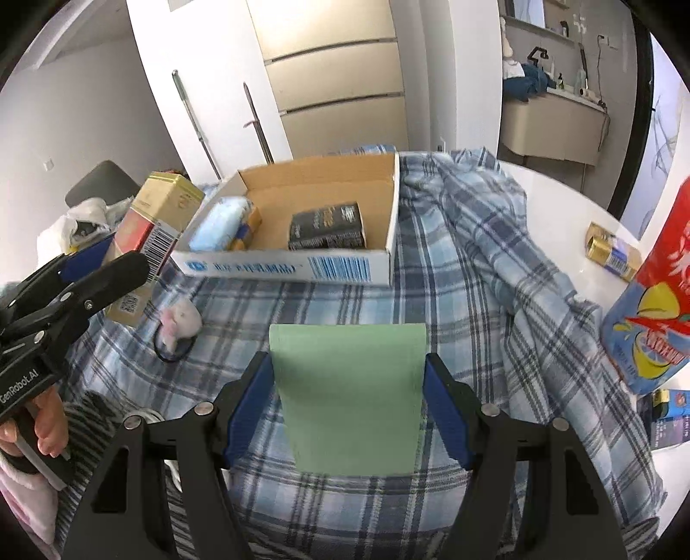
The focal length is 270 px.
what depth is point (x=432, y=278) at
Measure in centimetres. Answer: About 22.1 centimetres.
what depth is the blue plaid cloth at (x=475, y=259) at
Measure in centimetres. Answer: About 20.8 centimetres.
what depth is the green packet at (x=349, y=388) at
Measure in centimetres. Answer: About 11.2 centimetres.
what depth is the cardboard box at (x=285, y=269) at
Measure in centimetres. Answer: About 22.9 centimetres.
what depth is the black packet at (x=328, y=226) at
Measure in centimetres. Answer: About 22.0 centimetres.
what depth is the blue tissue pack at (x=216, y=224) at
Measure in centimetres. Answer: About 24.9 centimetres.
